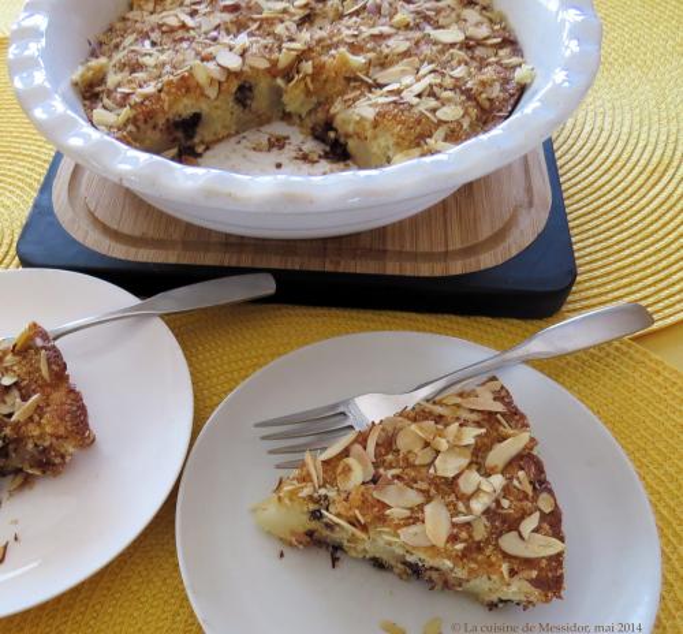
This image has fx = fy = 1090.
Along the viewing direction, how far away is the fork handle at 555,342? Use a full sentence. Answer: The camera sees the fork handle at 555,342 at a depth of 46.0 cm.
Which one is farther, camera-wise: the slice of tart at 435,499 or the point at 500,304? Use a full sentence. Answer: Checking the slice of tart at 435,499 against the point at 500,304, the farther from the camera turns out to be the point at 500,304.
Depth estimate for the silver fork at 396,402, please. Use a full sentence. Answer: Along the camera's viewing axis, the silver fork at 396,402 is 44.4 cm out.
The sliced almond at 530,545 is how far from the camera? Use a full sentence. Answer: The camera sees the sliced almond at 530,545 at a depth of 39.1 cm.
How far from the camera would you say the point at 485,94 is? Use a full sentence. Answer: Looking through the camera, the point at 485,94 is about 51.4 cm away.
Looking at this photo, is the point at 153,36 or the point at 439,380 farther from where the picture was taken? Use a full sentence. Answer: Of the point at 153,36 and the point at 439,380, the one farther from the camera is the point at 153,36.
